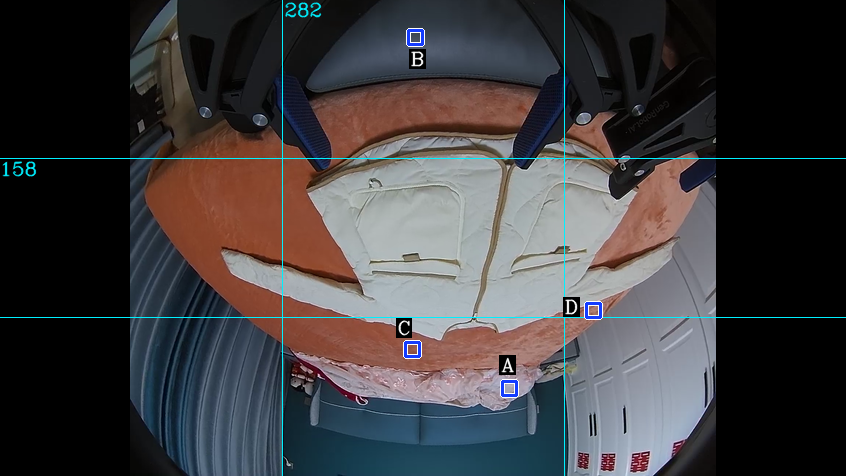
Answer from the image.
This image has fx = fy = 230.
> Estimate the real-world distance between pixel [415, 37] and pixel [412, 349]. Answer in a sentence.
The segment joining pixel [415, 37] and pixel [412, 349] has a length of 105.0 centimeters.
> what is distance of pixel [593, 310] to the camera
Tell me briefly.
In camera coordinates, pixel [593, 310] has a depth of 64.7 centimeters.
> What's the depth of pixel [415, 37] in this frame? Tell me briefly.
The photo places pixel [415, 37] at a depth of 18.4 centimeters.
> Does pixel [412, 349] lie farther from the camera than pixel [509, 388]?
No
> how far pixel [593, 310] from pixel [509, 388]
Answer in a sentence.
A straight line from pixel [593, 310] to pixel [509, 388] would be 96.9 centimeters long.
